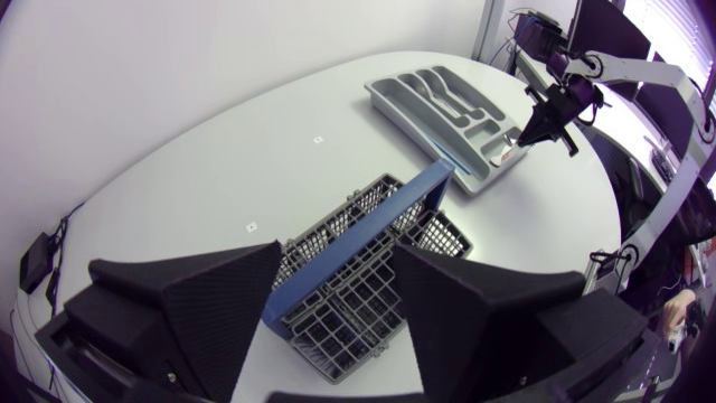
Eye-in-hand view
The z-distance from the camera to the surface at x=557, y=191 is 0.45 m.
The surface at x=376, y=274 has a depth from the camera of 0.25 m.
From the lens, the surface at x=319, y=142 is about 0.53 m away.
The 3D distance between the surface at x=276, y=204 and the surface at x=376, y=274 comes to 0.26 m.
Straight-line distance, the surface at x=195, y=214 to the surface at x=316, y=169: 0.26 m.
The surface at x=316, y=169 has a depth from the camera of 0.49 m.
